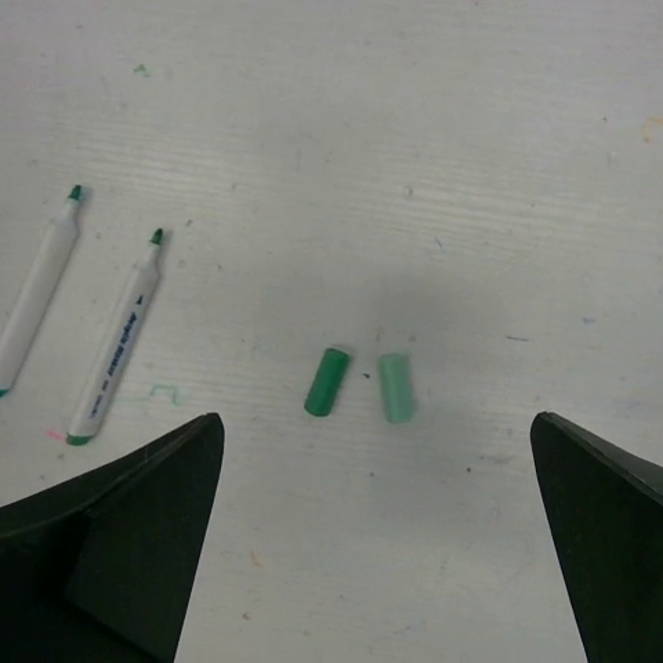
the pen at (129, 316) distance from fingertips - 6 in
